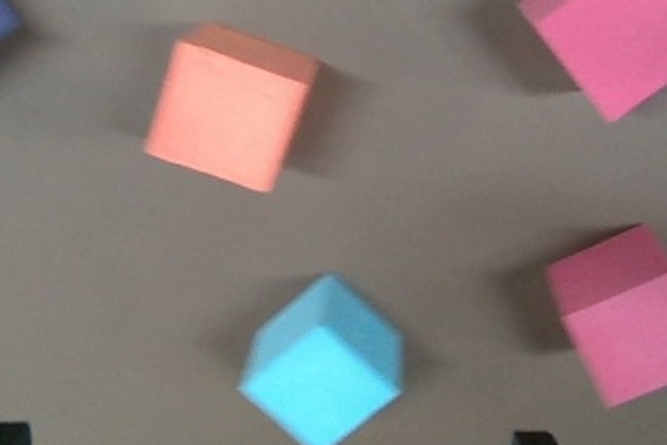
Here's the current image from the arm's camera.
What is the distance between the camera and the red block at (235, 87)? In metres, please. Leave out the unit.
0.387
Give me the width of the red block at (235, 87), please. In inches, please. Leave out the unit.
2.6
